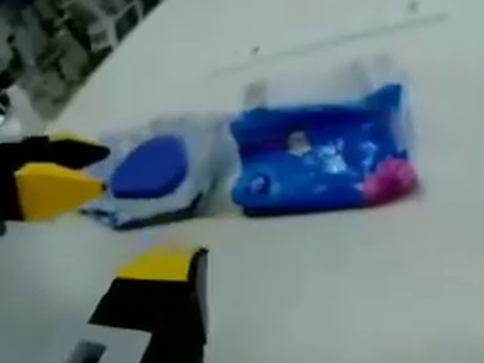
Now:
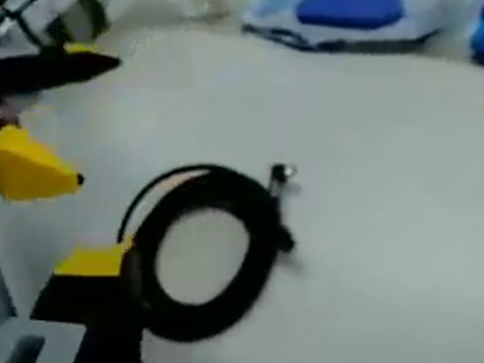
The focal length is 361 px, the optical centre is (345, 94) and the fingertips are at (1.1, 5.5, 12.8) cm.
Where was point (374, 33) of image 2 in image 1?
[164, 201]
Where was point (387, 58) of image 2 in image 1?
[181, 225]
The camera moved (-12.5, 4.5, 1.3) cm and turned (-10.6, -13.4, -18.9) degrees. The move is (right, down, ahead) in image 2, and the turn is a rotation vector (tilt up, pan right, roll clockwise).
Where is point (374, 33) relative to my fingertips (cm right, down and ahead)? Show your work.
In image 1: (164, 201)
Lens distortion: too large to triangulate
Depth by eye ≈ 29.4 cm
Right of the camera = (x - centre x) * depth / focal length = (374 - 345) * 29.4 / 361 = 2.4 cm
Down from the camera = (y - centre y) * depth / focal length = (33 - 94) * 29.4 / 361 = -5.0 cm
Offset = (right, down, depth) - fingertips = (2.4, -5.0, 29.4) - (1.1, 5.5, 12.8) = (1.3, -10.5, 16.6) cm
Between the fingers? no
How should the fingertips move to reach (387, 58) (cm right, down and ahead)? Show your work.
In image 1: (181, 225)
Lens distortion: too large to triangulate
Depth by eye ≈ 27.9 cm
Right of the camera = (x - centre x) * depth / focal length = (387 - 345) * 27.9 / 361 = 3.2 cm
Down from the camera = (y - centre y) * depth / focal length = (58 - 94) * 27.9 / 361 = -2.8 cm
Offset = (right, down, depth) - fingertips = (3.2, -2.8, 27.9) - (1.1, 5.5, 12.8) = (2.1, -8.3, 15.1) cm
Between the fingers? no
